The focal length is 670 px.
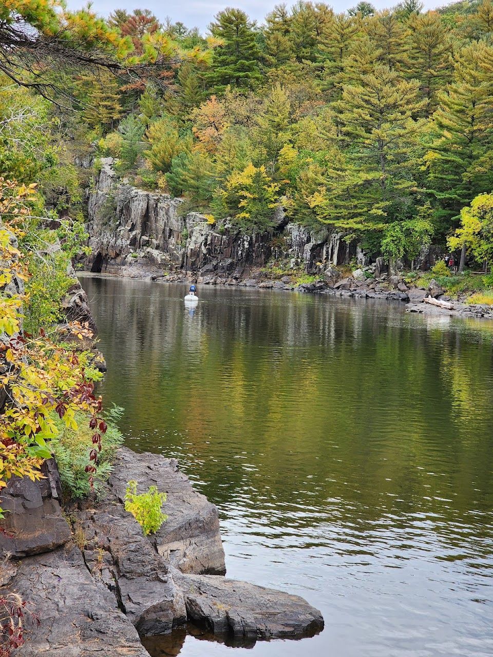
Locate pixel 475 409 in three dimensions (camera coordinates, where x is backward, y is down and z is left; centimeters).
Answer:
(-2453, 297, -841)

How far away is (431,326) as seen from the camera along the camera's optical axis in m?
48.1

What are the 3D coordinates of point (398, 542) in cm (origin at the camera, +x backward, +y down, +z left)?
(-1336, 428, -305)

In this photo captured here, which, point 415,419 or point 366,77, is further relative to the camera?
point 366,77

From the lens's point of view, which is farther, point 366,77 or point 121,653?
point 366,77

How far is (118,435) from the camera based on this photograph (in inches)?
568

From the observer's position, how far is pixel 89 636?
7941mm

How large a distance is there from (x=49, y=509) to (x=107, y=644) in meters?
2.60

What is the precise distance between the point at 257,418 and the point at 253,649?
12.6 meters

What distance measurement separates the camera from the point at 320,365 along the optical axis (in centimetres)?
3198

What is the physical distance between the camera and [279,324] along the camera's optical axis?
46656mm

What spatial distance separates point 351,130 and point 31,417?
241ft

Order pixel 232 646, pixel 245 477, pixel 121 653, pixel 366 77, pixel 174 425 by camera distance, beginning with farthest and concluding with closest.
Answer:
pixel 366 77 → pixel 174 425 → pixel 245 477 → pixel 232 646 → pixel 121 653

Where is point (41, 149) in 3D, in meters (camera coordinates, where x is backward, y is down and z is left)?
(-23.41, -6.29, 7.17)

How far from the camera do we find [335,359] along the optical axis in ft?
111

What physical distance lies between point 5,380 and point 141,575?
4.30 m

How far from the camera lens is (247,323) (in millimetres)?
46375

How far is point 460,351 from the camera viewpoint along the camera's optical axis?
3697 centimetres

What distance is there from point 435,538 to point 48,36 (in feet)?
39.3

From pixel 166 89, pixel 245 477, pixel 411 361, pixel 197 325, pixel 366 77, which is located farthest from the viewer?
pixel 366 77

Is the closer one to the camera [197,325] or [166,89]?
[166,89]

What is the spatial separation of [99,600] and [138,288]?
68220 millimetres

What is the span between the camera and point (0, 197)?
27.9 ft
